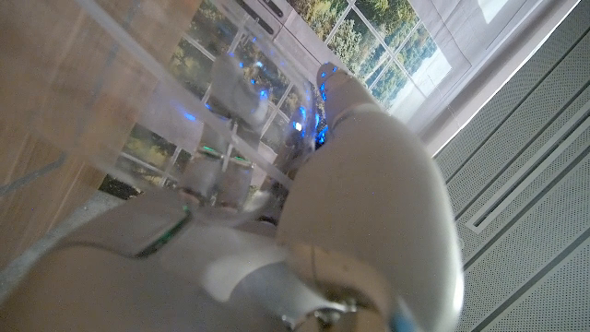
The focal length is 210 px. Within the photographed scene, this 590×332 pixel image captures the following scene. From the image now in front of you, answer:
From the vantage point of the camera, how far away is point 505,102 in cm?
128.7

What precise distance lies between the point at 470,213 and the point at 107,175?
63.88 inches

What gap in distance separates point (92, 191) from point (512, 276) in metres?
1.618

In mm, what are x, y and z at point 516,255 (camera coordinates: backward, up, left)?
(-946, -349, -999)

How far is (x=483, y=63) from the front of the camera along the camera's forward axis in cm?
70.6

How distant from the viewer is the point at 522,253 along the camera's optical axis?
3.082ft

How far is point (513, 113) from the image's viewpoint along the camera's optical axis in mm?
1233

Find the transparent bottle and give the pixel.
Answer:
(138,83)

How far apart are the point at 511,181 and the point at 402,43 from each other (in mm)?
1008

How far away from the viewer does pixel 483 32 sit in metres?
0.665

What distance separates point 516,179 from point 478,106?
2.101 ft

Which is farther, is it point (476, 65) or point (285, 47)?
point (476, 65)

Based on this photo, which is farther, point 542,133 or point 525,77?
point 525,77

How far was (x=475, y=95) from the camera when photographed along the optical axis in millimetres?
725

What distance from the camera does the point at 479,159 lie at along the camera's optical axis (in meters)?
1.243

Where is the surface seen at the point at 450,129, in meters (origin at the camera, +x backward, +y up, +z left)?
(-0.760, 0.149, -0.559)

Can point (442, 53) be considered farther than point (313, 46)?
Yes

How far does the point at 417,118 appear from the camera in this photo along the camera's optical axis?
0.745 metres
